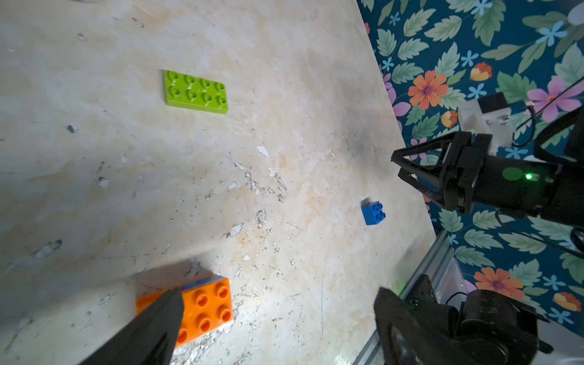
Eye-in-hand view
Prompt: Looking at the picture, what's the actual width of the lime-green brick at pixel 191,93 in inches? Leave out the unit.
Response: 1.3

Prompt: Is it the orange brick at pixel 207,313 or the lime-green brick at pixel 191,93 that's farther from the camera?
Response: lime-green brick

